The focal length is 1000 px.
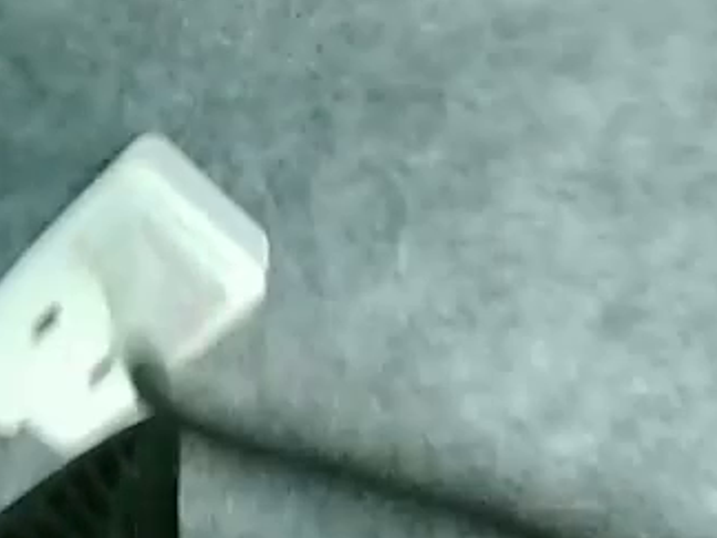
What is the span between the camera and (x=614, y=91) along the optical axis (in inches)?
6.42

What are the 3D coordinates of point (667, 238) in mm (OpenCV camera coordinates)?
(52, -5, 174)

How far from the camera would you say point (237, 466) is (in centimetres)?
18.6

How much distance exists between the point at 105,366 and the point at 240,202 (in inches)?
1.46

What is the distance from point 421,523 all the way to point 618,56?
0.303 feet

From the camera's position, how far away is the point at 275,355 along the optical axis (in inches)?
6.98

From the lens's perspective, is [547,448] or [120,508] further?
[547,448]

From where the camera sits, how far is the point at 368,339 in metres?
0.177

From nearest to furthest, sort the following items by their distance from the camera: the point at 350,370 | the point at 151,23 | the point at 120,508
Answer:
1. the point at 120,508
2. the point at 151,23
3. the point at 350,370

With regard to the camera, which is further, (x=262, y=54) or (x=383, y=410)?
(x=383, y=410)

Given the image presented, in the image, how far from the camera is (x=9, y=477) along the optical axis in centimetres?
18.3

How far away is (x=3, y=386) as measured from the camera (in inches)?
6.69

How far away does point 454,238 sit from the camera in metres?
0.171

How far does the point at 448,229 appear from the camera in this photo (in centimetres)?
17.0

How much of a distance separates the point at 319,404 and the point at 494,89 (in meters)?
0.064

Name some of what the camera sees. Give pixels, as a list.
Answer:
- thin black wire [465, 512]

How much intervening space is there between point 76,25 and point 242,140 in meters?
0.031

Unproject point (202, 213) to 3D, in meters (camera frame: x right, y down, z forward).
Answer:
(-0.025, -0.009, 0.160)
